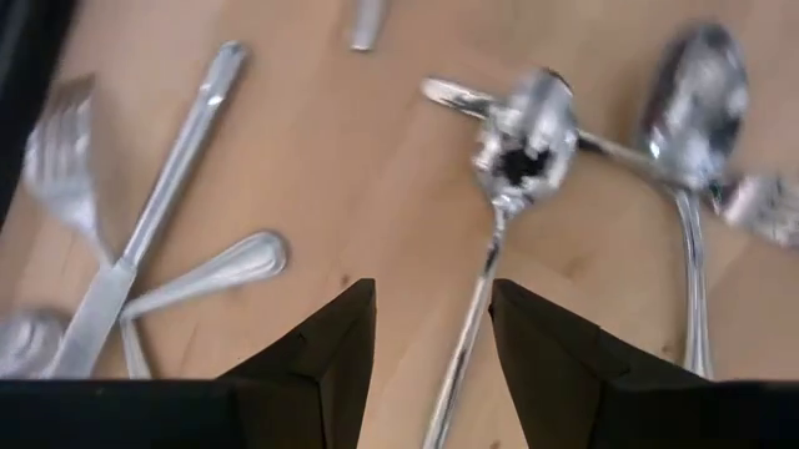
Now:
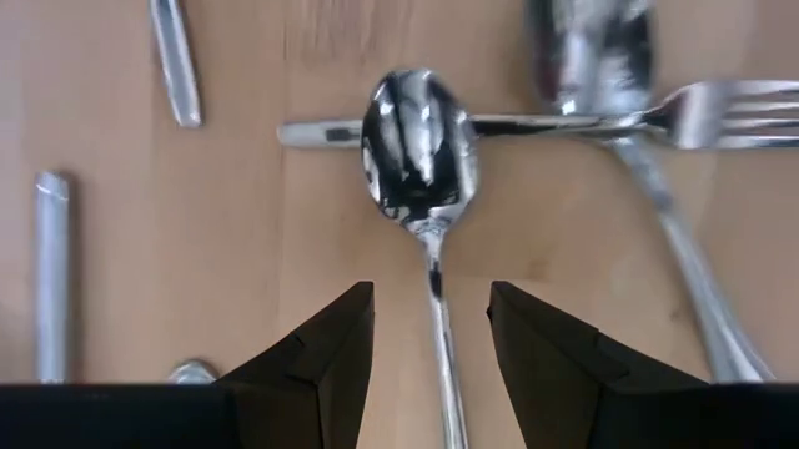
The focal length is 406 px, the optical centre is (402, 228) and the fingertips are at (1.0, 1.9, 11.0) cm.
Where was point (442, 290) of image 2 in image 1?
[492, 265]
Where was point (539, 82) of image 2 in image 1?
[641, 121]
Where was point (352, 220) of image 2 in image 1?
[446, 176]
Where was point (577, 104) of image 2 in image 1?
[662, 151]
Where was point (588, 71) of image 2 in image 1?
[682, 129]
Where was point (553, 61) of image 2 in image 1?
[660, 106]
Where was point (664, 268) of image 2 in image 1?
[673, 308]
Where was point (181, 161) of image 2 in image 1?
[339, 73]
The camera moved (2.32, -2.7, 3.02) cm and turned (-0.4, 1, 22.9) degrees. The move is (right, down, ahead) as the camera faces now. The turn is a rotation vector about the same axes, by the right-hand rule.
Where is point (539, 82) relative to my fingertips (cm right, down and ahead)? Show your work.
Match in image 1: (641, 121)
Lens distortion: small
Corrected for the turn = (641, 121) rotated by (0.4, -1, -22.9) degrees = (572, 36)
Disparity in y = 36 - 82 = -46 px
Pixels from centre = 36 - 228 = -192 px
Depth = (focal length · move down - pixels from centre · move ahead) / disparity = (406 · (-2.7) - (-192) · 3.02) / (-46) = (-1096.2 - (-579.84)) / (-46) = -516.36 / (-46) = 11.2 cm
Right of the camera = (x - centre x) · depth / focal length = (539 - 402) · 11.2 / 406 = 3.8 cm
Down from the camera = (y - centre y) · depth / focal length = (82 - 228) · 11.2 / 406 = -4.0 cm
Offset = (right, down, depth) - fingertips = (3.8, -4.0, 11.2) - (1.0, 1.9, 11.0) = (2.8, -5.9, 0.2) cm
Is that point where the fingertips would close? no
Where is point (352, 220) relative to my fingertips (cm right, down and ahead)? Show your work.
Match in image 1: (446, 176)
Lens distortion: small
Corrected for the turn = (446, 176) rotated by (0.4, -1, -22.9) degrees = (415, 162)
Disparity in x = 415 - 352 = 63 px
Pixels from centre = 415 - 402 = 13 px
Depth = (focal length · move right - pixels from centre · move ahead) / disparity = (406 · 2.32 - 13 · 3.02) / 63 = (941.92 - 39.26) / 63 = 902.66 / 63 = 14.3 cm
Right of the camera = (x - centre x) · depth / focal length = (352 - 402) · 14.3 / 406 = -1.8 cm
Down from the camera = (y - centre y) · depth / focal length = (220 - 228) · 14.3 / 406 = -0.3 cm
Offset = (right, down, depth) - fingertips = (-1.8, -0.3, 14.3) - (1.0, 1.9, 11.0) = (-2.8, -2.2, 3.3) cm
Is that point where the fingertips would close? no
